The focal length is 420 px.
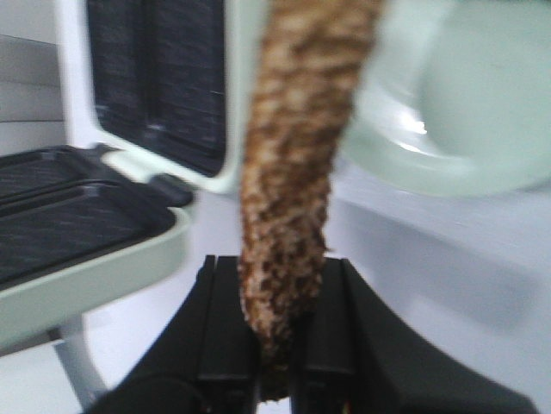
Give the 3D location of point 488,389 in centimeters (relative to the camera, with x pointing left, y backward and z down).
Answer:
(-3.2, -6.5, 3.1)

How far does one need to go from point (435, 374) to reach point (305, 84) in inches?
1.96

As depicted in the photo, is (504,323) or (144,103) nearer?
(504,323)

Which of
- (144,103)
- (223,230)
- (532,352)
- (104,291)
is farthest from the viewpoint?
(223,230)

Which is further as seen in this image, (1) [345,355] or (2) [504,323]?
(2) [504,323]

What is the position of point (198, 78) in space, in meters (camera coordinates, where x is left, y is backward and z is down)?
(0.052, -0.282, -0.072)

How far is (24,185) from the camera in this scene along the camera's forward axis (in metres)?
0.334

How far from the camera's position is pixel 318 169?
6.9 cm

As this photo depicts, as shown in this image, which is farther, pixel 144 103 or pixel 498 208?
pixel 144 103

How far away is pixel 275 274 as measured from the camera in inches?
3.06

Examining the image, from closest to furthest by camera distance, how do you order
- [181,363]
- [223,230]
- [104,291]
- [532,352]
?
1. [181,363]
2. [532,352]
3. [104,291]
4. [223,230]

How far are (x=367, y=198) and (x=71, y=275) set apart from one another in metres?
0.163

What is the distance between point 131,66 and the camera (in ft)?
1.182

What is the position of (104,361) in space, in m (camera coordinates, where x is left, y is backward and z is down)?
(0.290, -0.719, 0.293)

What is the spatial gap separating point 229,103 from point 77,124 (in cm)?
52.8

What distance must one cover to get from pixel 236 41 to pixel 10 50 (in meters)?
1.358

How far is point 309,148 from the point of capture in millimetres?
66

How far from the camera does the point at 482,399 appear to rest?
0.203 ft

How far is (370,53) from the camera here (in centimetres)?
6.1

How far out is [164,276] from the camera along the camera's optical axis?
24.1cm

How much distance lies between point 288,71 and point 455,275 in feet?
0.626

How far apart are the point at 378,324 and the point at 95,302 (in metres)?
0.179

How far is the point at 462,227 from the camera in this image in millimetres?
210
